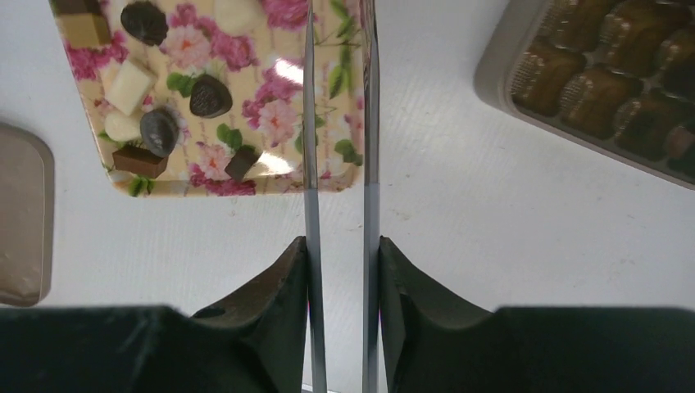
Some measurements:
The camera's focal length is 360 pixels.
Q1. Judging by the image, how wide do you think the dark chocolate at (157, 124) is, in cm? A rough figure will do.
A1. approximately 3 centimetres

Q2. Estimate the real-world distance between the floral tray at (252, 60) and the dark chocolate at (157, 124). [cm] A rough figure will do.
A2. approximately 9 centimetres

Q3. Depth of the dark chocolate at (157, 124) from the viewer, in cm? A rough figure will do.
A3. approximately 27 centimetres

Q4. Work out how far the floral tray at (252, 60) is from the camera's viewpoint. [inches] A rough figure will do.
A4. approximately 10 inches

